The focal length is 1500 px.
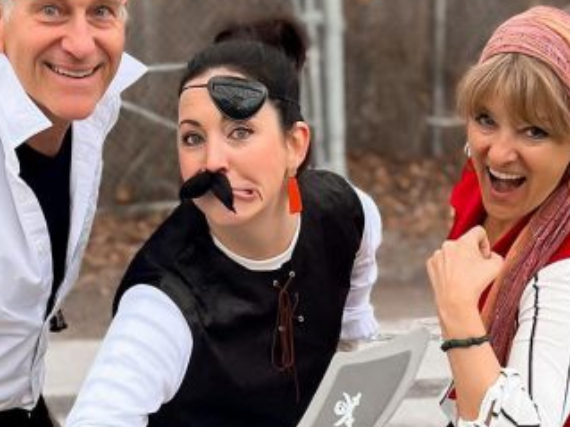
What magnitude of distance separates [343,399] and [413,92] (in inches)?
365

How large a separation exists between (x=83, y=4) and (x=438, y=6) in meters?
8.82

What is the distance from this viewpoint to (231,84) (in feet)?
9.58

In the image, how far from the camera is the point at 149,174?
34.6 ft

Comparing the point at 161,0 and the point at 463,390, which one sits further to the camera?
the point at 161,0

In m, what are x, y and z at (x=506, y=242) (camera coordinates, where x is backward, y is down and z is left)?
(-2.98, 0.06, -0.44)

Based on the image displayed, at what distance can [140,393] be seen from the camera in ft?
8.91

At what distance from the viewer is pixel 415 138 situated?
1175 centimetres

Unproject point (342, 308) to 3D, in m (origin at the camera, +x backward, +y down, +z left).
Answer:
(-3.18, 0.20, -0.12)

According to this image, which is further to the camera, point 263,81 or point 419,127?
point 419,127

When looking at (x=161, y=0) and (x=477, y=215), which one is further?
(x=161, y=0)

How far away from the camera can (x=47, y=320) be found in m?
3.13

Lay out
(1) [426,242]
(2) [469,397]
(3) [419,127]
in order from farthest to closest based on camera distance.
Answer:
(3) [419,127]
(1) [426,242]
(2) [469,397]

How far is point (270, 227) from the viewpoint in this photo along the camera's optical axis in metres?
2.98

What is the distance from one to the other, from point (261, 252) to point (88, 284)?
237 inches

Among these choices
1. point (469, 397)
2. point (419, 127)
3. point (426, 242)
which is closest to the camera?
point (469, 397)

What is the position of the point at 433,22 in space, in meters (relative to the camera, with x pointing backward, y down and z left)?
(-11.69, -1.47, -1.14)

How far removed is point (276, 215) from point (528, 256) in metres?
0.51

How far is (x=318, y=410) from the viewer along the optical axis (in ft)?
8.44

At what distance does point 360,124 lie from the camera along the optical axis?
38.5ft

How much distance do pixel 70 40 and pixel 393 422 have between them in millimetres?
3490

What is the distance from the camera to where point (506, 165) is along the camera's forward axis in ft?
9.37

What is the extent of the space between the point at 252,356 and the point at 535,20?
843 mm
